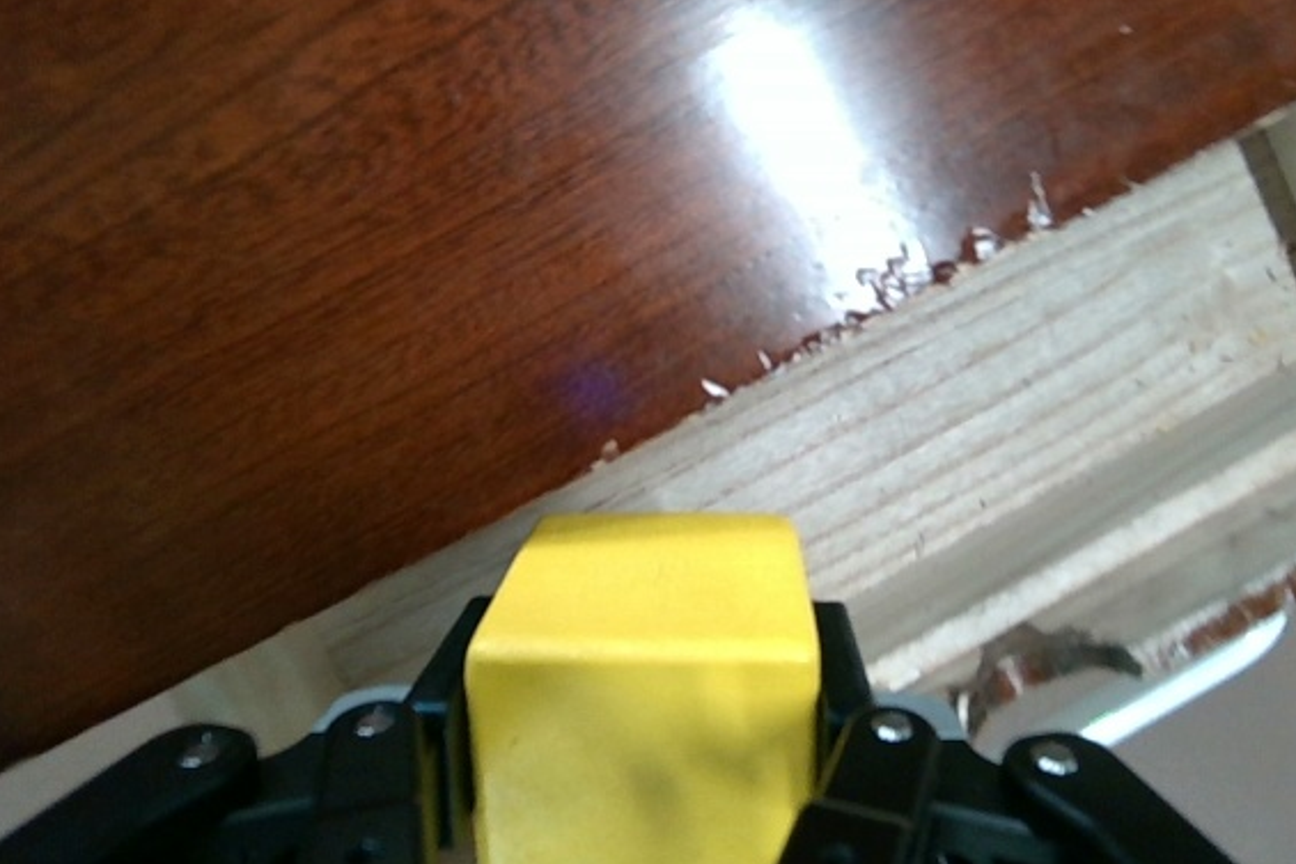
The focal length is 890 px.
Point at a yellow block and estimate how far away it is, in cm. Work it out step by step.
Location: (641, 661)
Endpoints: (469, 694), (815, 694)
Size in the image = 815 - 469 = 346 px
True size ≈ 4.8 cm
Distance = focal length · true size / size in the image = 890 · 4.8 / 346 = 12.3 cm
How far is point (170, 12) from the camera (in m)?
0.151
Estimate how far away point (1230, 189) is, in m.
0.263
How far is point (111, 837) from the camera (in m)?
0.094
